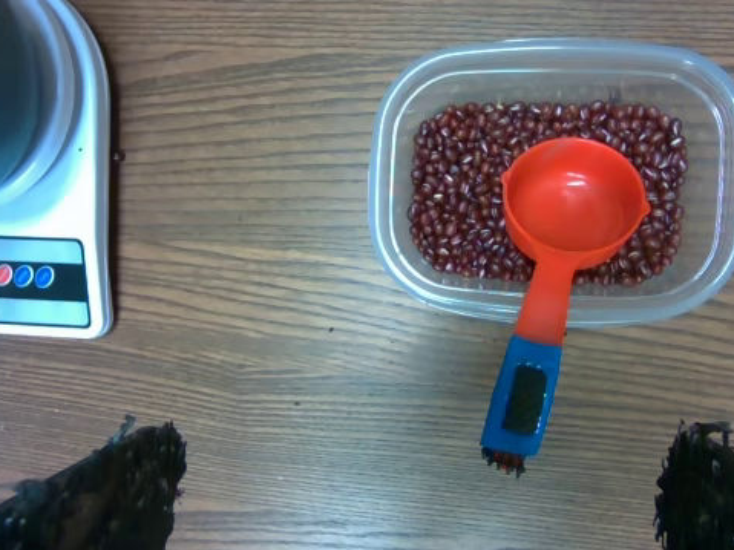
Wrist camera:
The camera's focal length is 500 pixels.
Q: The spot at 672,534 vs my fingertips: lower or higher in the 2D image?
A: The spot at 672,534 is lower in the 2D image.
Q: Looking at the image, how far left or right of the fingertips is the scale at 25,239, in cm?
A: Something like 24.6 cm left.
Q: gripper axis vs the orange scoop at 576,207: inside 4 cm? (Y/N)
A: N
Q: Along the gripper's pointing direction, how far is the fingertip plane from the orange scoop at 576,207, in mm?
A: About 171 mm, forward only.
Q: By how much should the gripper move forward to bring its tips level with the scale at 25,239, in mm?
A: 207 mm from the fingertips.
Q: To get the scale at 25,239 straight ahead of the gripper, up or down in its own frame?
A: Shift down.
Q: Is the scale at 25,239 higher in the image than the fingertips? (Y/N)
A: Y.
